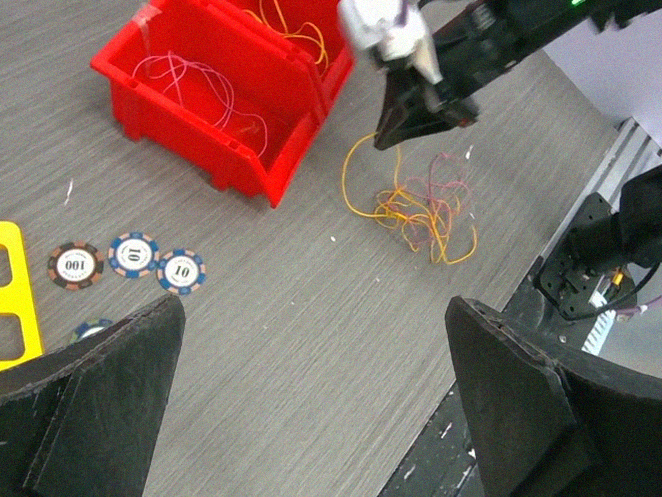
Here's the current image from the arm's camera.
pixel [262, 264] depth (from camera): 0.42 meters
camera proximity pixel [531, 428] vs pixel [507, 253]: pixel [531, 428]
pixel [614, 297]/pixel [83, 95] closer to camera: pixel [83, 95]
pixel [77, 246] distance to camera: 0.36 meters
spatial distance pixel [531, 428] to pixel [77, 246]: 0.37 meters
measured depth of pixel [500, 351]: 0.11 meters
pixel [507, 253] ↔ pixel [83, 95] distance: 0.48 meters
